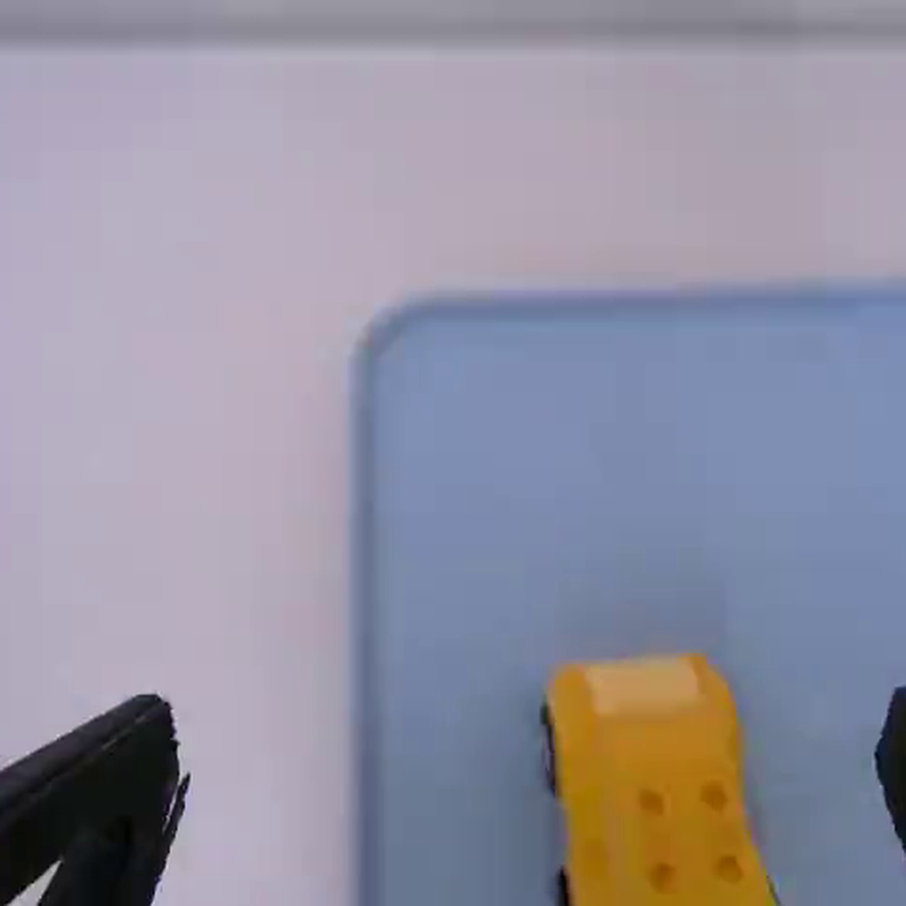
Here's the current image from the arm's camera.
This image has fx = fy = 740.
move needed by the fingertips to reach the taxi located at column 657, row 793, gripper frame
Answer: 0.033 metres right, 0.090 metres down, 0.066 metres forward
